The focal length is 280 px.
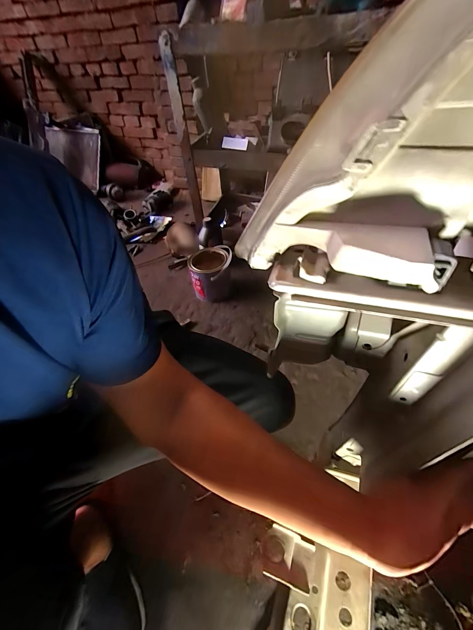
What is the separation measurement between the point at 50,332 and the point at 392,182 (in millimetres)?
265

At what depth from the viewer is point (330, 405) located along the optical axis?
0.81 meters

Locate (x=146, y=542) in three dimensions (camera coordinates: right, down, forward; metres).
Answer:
(-0.209, 0.528, 0.656)

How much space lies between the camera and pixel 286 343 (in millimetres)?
349

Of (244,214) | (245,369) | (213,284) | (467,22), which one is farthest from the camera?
(244,214)

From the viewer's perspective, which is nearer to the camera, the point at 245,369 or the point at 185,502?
the point at 245,369

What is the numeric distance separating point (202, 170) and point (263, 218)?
1696 millimetres

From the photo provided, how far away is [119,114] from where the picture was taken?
1.77 m

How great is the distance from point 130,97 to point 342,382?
6.362 feet

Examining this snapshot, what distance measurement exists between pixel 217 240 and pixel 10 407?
117.3cm

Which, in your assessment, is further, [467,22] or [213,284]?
[213,284]

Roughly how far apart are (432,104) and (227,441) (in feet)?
1.10

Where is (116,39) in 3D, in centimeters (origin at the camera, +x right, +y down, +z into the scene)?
(-62.3, -142.6, 146.5)

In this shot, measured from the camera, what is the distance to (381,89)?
16.1 centimetres

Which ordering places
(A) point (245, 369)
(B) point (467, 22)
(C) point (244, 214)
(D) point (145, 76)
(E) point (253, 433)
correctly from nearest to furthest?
(B) point (467, 22) → (E) point (253, 433) → (A) point (245, 369) → (C) point (244, 214) → (D) point (145, 76)

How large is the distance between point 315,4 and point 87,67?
1.42m

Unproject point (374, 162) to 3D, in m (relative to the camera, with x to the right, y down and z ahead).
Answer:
(0.080, -0.088, 0.163)

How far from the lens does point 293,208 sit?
191 millimetres

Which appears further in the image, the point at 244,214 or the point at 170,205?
the point at 170,205

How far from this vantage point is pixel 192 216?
1660 millimetres

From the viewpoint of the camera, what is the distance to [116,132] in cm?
185.8

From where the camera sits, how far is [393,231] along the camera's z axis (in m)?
0.18

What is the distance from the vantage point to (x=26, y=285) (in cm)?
20.9
